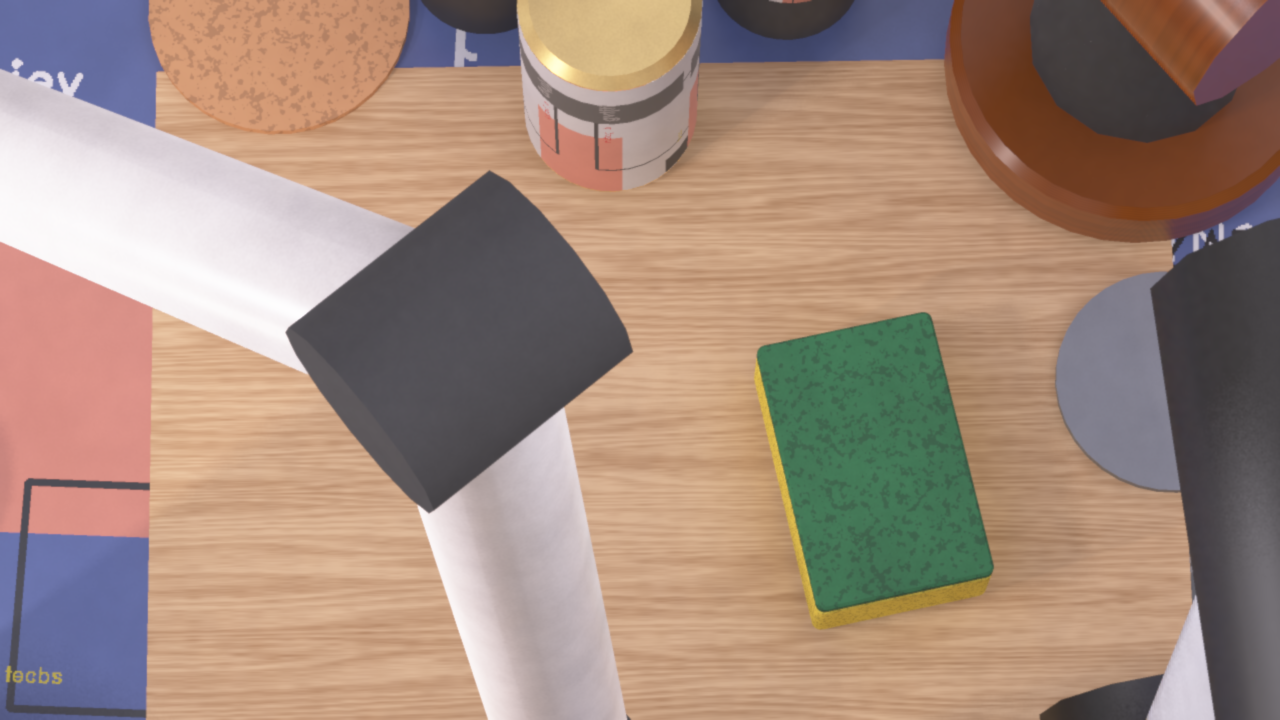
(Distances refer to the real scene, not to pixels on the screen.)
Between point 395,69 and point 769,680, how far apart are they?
0.28 metres

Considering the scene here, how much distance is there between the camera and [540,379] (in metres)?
0.89

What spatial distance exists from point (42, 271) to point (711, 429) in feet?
0.86

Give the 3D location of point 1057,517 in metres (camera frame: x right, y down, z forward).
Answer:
(0.156, 0.059, 1.516)

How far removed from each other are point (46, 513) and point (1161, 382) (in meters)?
0.42

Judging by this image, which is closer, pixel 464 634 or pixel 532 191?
pixel 464 634

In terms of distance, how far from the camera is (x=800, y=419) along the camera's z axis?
4.881 ft

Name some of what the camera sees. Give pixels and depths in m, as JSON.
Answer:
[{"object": "sponge", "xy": [872, 470], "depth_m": 1.482}]

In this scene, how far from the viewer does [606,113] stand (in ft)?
4.79

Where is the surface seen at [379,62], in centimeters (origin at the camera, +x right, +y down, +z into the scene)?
(-10.0, -11.4, 156.0)

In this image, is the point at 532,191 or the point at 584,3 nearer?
the point at 584,3

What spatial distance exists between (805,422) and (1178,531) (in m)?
0.15

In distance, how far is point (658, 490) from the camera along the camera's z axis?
1.52 meters

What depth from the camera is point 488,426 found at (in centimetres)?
88.9

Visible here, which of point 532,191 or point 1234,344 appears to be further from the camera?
point 532,191

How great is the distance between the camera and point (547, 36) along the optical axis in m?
1.44

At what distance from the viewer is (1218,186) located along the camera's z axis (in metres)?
1.51

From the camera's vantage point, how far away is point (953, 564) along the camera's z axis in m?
1.47
